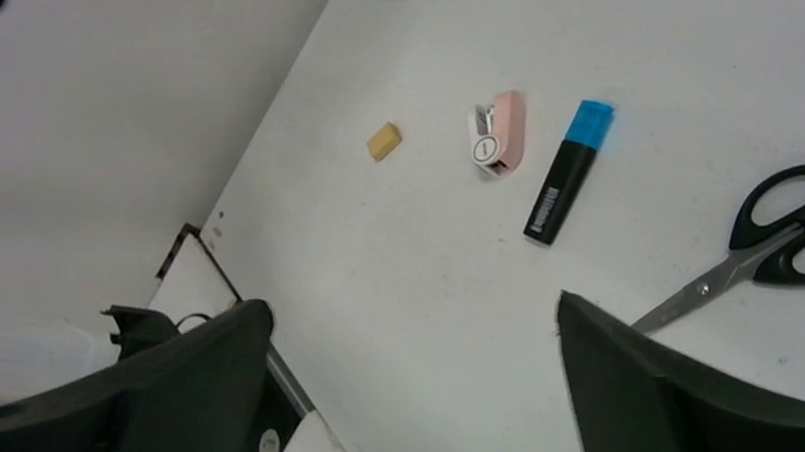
(1) Numbering the items starting from the image's right edge, which gets number 1, the scissors or the tan eraser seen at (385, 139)?
Solution: The scissors
(2) Does hugging the right side of the frame give more or less clearance from the scissors than hugging the left side?
Solution: Less
(3) If a photographer sorted just the scissors and the tan eraser into near and far layers, would the tan eraser go in the foreground or the background?
Solution: The background
(4) In 'the tan eraser is ___ the camera than the scissors', which phrase, closer to or farther from, would make the sentence right?
Solution: Farther from
(5) If y coordinates were measured upward from the bottom edge of the photo, which of the scissors or the tan eraser would have the smaller y?
Solution: The scissors
(6) If a scanner read this picture from top to bottom, which of the tan eraser or the scissors would get scanned first?
Solution: The tan eraser
